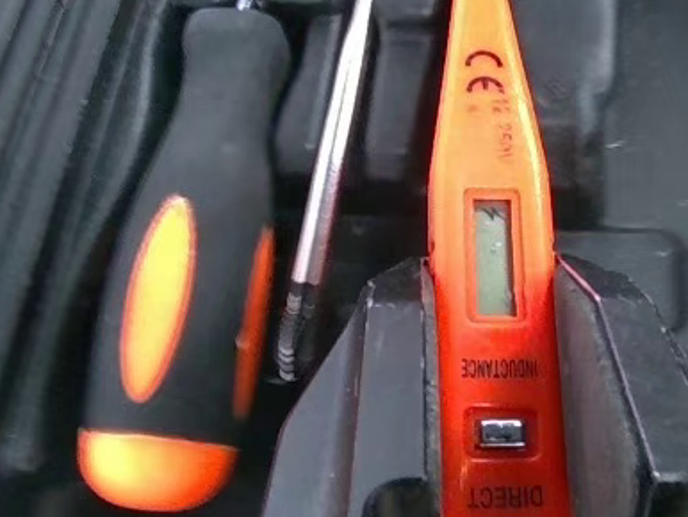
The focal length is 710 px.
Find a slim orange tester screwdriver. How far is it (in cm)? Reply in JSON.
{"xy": [498, 298], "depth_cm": 9.0}
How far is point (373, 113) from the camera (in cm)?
12.1
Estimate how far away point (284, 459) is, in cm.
6.3
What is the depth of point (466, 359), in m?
0.087
